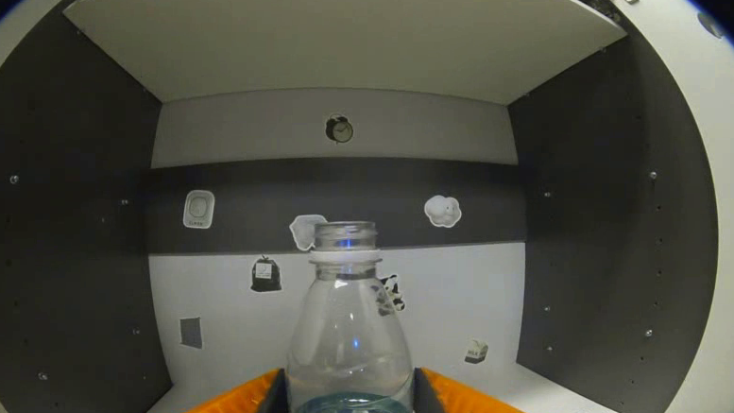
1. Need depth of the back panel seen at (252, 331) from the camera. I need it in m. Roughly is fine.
0.30 m
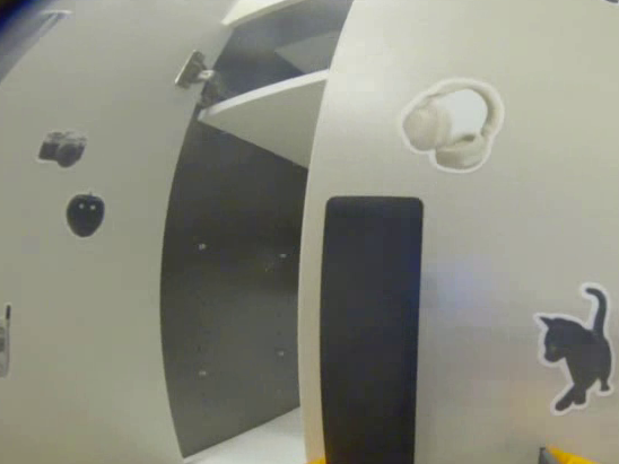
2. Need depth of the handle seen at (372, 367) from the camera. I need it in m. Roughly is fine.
0.11 m
